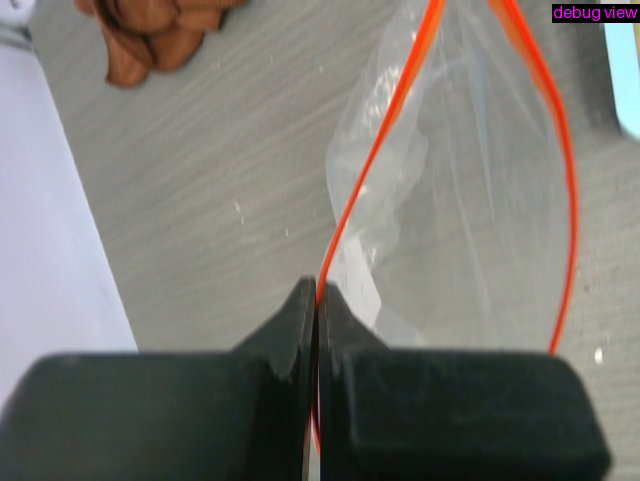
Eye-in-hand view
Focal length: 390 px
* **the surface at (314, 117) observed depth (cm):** 36.0
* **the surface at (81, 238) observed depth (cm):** 55.4
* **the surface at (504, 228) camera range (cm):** 29.9
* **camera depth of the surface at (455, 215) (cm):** 31.5
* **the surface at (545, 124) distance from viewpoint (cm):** 27.7
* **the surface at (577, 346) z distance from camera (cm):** 28.8
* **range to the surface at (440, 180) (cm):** 31.6
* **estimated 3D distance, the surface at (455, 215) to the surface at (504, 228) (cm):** 3.8
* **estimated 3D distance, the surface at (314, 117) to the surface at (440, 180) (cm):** 12.9
